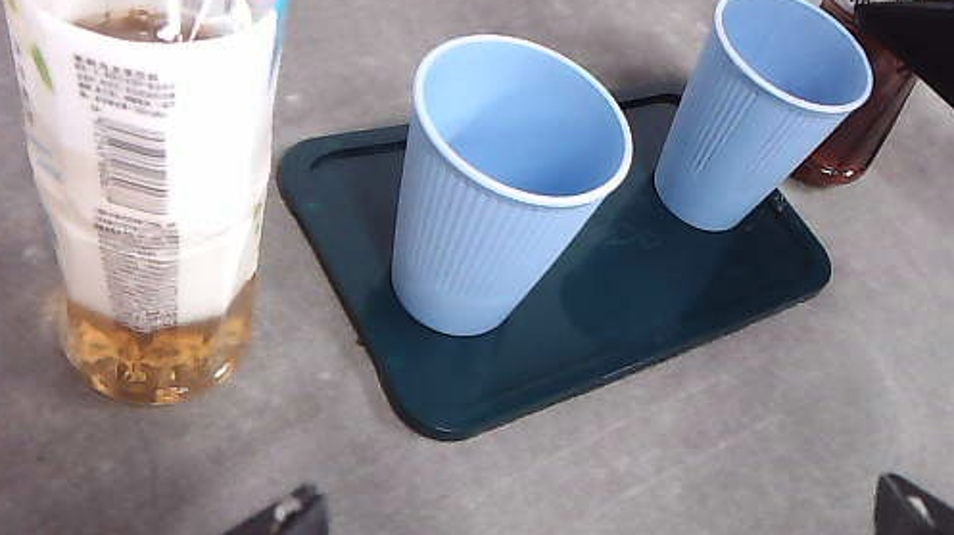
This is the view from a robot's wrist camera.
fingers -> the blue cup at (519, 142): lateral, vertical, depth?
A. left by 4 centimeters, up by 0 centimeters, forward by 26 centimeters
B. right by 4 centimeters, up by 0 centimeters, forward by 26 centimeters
A
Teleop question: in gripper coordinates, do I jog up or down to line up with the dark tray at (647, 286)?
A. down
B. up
A
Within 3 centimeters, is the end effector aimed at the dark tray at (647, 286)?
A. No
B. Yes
A
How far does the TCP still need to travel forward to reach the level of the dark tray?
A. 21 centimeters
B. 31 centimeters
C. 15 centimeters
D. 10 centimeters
B
